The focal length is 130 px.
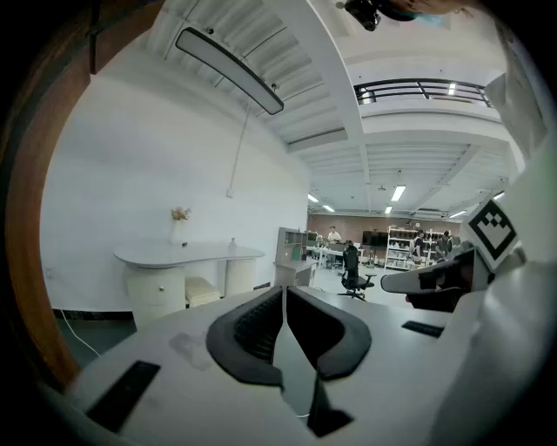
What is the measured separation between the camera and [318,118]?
148.7 cm

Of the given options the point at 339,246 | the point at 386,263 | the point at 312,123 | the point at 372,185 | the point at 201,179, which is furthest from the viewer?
the point at 386,263

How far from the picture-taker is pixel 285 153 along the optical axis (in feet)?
6.954

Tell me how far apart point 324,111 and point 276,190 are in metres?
1.300

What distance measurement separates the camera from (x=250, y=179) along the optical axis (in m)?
1.603

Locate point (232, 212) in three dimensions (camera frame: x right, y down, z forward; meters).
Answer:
(-0.544, -0.112, 1.447)

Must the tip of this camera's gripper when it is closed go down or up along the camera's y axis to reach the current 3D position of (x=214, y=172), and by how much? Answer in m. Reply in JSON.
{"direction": "up", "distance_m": 0.580}

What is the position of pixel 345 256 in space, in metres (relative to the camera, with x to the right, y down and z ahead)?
(1.176, 0.608, 2.186)

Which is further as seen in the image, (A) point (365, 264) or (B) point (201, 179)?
(A) point (365, 264)

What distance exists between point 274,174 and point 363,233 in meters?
4.489

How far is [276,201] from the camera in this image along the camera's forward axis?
6.661ft

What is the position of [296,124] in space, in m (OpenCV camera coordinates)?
(0.232, -1.450, 1.659)

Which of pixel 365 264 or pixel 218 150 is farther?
pixel 365 264

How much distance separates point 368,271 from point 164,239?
5.291m

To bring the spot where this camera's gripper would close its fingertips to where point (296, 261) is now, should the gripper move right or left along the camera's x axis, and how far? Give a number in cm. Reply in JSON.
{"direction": "right", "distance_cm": 27.5}

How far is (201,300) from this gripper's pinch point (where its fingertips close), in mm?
1058

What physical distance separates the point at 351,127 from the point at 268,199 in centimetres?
146.3

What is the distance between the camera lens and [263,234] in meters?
1.851

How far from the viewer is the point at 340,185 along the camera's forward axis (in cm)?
351.1

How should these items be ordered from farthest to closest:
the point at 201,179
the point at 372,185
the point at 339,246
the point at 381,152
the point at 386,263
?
1. the point at 386,263
2. the point at 339,246
3. the point at 372,185
4. the point at 381,152
5. the point at 201,179

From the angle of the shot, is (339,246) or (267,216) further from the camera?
(339,246)

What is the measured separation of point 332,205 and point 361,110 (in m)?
4.100

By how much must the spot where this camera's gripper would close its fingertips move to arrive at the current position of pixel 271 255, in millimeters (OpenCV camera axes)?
(-155, 459, 1897)

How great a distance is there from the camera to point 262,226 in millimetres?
1833

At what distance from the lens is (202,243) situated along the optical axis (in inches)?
45.69

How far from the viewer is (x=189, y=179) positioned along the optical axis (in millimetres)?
1041

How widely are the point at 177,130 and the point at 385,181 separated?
4.032 metres
